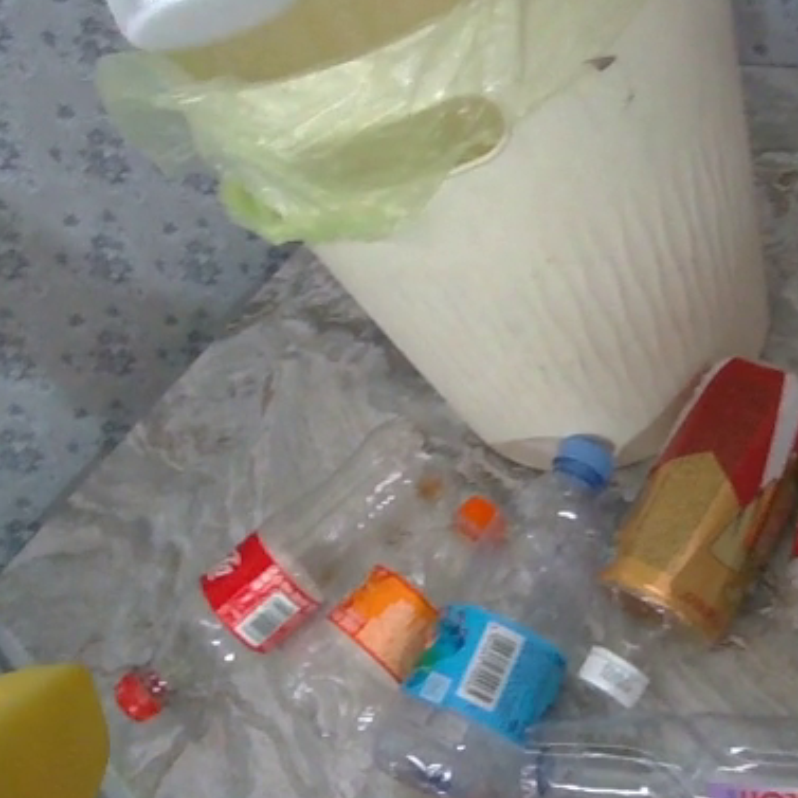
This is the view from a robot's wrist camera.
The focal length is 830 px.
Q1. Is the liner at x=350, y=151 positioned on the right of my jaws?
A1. No.

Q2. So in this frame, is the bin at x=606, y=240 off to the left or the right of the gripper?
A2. Right.

